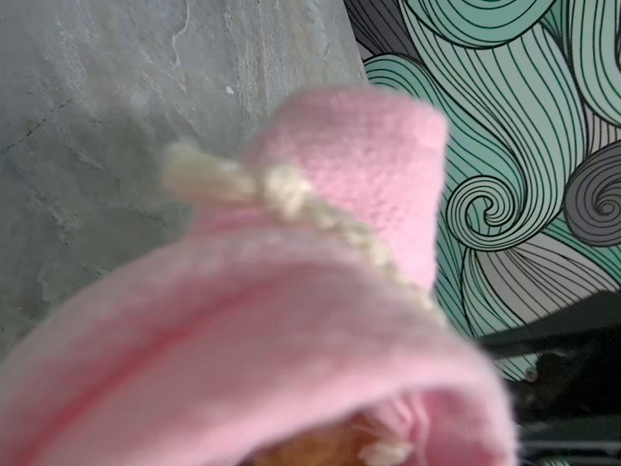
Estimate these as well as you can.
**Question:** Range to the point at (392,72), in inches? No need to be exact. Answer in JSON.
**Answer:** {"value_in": 27}

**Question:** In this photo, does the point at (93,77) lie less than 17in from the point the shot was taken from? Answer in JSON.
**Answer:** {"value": true}

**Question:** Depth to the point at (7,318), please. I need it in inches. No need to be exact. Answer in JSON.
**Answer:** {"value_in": 7}

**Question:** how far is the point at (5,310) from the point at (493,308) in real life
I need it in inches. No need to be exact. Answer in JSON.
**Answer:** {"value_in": 27}

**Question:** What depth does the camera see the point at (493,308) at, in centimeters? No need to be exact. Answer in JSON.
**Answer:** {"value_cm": 70}

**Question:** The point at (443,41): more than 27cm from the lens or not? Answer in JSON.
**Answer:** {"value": true}

